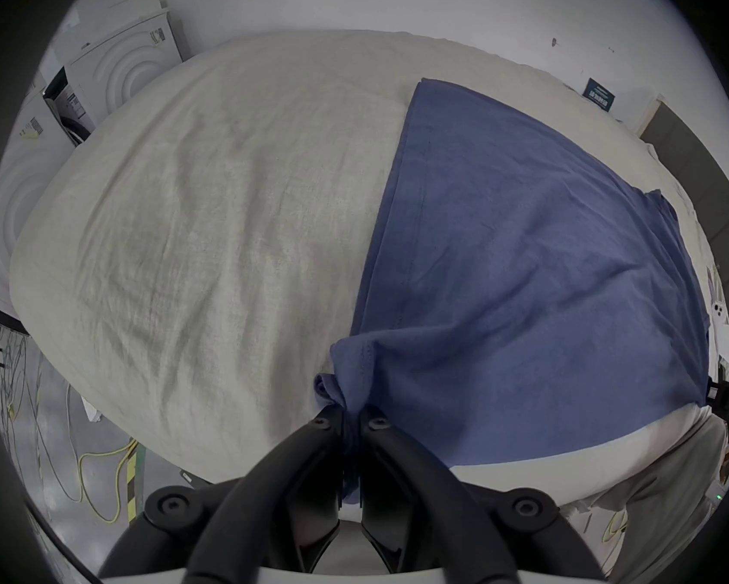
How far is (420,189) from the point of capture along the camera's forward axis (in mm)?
161

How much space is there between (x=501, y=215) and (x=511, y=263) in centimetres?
4.0

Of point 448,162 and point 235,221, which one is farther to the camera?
point 448,162

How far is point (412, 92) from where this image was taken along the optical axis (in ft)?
0.754

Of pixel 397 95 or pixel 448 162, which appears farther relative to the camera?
pixel 397 95

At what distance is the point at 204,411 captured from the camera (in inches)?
4.07

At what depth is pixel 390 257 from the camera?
0.139 meters

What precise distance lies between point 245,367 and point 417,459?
0.091m

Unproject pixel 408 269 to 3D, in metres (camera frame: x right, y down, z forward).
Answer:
(0.025, -0.012, 0.137)

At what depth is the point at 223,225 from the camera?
0.144 metres

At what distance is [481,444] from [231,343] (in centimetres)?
14.8

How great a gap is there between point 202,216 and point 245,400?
5.16 inches

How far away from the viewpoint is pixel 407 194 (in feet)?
0.518

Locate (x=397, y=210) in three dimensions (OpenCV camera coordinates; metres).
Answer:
(0.022, -0.053, 0.153)

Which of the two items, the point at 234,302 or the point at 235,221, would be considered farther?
the point at 235,221

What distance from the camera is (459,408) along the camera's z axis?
0.114 m

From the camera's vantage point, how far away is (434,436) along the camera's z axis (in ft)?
0.358

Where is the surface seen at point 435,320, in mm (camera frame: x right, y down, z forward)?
(38, 15, 127)

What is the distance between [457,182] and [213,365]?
203 mm

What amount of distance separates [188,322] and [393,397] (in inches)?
4.85

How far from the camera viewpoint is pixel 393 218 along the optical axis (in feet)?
0.492

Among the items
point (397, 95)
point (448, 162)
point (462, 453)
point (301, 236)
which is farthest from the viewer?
point (397, 95)

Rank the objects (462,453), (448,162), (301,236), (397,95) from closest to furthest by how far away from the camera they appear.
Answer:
1. (462,453)
2. (301,236)
3. (448,162)
4. (397,95)
